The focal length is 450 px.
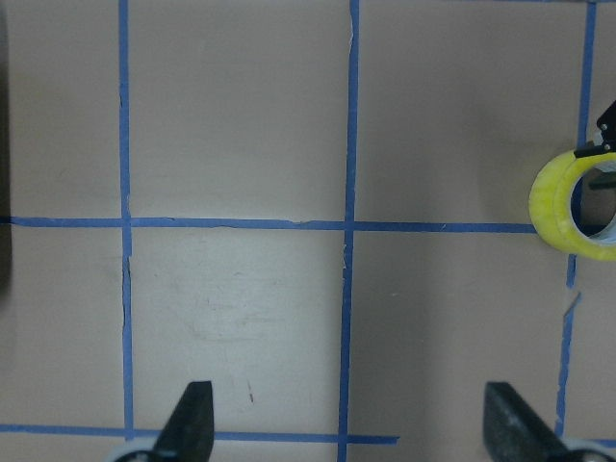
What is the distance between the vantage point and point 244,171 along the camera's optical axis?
475 mm

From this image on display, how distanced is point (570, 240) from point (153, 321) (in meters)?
0.436

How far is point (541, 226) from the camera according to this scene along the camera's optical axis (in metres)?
0.456

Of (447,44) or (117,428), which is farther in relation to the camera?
(117,428)

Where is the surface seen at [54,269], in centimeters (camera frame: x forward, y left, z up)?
(48.8, 28.0, -4.1)

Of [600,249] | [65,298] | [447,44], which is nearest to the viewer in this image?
[600,249]

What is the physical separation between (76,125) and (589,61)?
1.775 ft

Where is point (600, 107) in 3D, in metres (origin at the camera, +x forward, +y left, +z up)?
(0.464, -0.302, 0.131)

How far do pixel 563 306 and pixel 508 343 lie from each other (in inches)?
2.79

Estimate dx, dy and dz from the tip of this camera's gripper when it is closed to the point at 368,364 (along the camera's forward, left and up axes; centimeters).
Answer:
(33.1, -5.1, -8.7)

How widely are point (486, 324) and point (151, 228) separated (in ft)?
1.240

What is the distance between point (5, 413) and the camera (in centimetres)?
50.3

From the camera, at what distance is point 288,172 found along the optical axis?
47.5 centimetres

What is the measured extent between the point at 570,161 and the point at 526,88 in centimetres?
9.2

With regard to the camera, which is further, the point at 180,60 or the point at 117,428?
the point at 117,428

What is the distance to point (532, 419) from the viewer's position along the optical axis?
11.9 centimetres

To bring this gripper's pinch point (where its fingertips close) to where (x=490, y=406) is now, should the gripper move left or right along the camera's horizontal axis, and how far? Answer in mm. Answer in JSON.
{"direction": "right", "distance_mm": 44}

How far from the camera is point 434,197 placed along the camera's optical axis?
1.558 feet

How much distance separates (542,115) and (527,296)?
193 millimetres

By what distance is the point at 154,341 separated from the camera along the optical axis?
493 millimetres

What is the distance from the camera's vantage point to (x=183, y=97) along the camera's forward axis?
1.541 ft

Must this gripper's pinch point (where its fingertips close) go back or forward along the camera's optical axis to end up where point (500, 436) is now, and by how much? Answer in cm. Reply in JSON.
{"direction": "back", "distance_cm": 2.7}

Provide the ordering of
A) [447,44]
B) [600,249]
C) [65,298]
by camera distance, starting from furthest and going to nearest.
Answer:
[65,298] > [447,44] > [600,249]

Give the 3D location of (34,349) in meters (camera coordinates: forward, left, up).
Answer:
(0.496, 0.308, -0.130)

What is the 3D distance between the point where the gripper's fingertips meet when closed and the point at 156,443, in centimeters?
7.0

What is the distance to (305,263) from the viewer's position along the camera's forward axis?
48.3 cm
